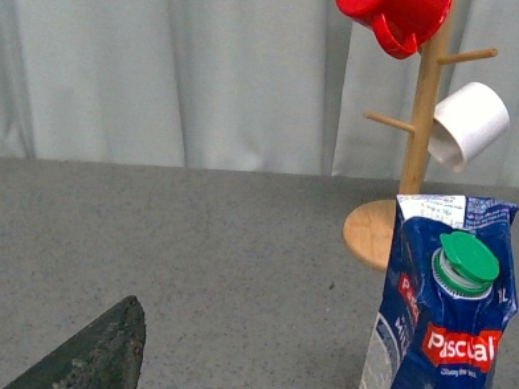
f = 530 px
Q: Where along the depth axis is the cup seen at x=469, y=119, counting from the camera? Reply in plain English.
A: Somewhere near 51.0cm.
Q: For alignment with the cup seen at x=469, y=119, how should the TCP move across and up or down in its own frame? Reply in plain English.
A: To line the gripper up with the cup seen at x=469, y=119 in its own frame, it should move 14.3cm to the right and 10.3cm down.
